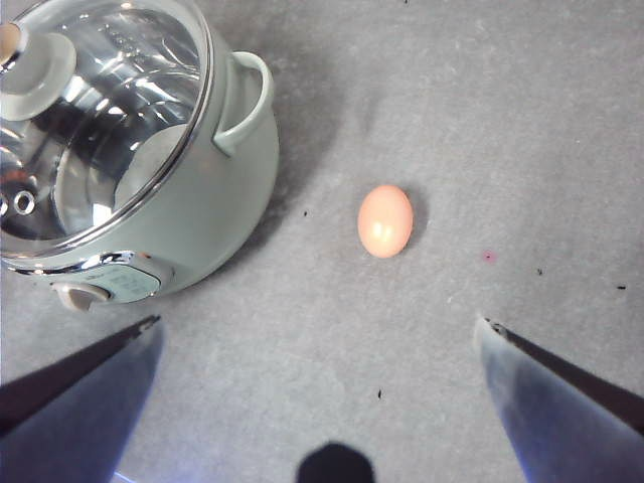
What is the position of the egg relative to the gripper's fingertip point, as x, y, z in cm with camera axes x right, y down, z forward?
(4.3, -4.4, 21.0)
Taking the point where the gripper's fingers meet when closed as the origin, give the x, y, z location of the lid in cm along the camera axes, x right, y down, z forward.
(-19.8, -16.9, 26.7)
